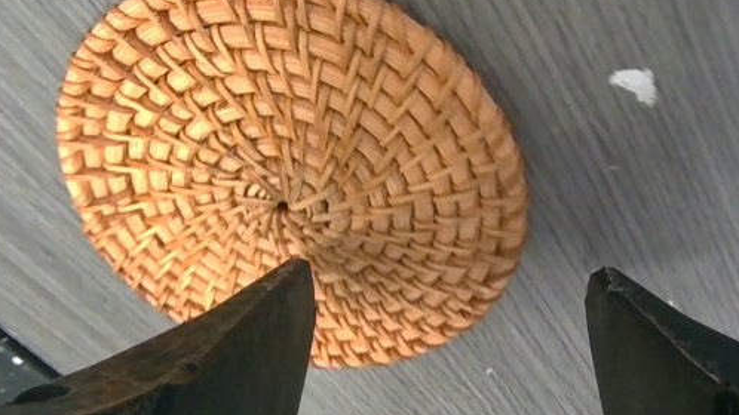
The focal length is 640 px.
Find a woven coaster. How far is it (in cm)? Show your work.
Location: (282, 131)
Endpoints: (63, 87), (524, 237)
Span in pixels = sqrt((524 - 63)^2 + (237 - 87)^2) = 485 px
Real span ≈ 10.5 cm
Depth = focal length * real span / span in pixels = 640 * 10.5 / 485 = 13.9 cm
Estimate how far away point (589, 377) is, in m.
0.179
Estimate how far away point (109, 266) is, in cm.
17.1
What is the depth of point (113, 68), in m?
0.131
